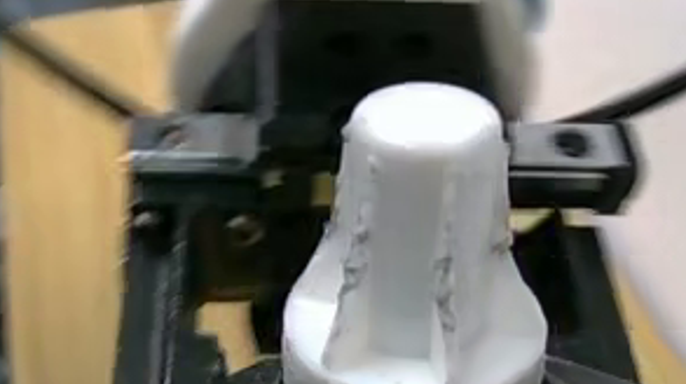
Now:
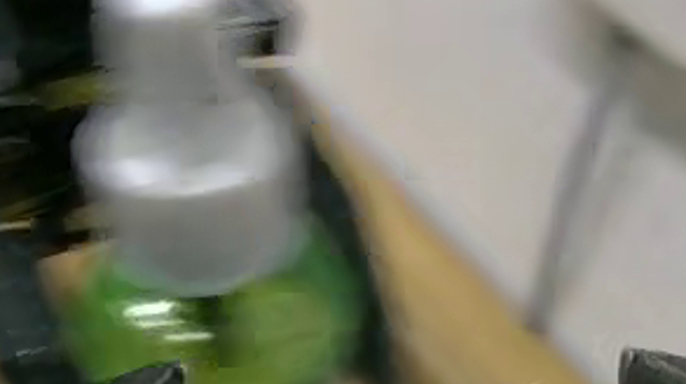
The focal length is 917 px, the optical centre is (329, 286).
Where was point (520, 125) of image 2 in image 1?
out of view
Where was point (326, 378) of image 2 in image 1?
moved
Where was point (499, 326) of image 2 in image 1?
out of view
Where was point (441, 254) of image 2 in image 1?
out of view
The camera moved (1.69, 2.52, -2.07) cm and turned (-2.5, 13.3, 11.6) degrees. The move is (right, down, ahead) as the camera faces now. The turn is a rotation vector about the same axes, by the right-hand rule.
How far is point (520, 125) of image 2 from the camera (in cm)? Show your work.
Match in image 1: out of view, so can't triangulate
Depth ≈ 39.0 cm
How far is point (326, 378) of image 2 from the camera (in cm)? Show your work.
Match in image 1: it moved, so can't triangulate
Depth ≈ 15.1 cm
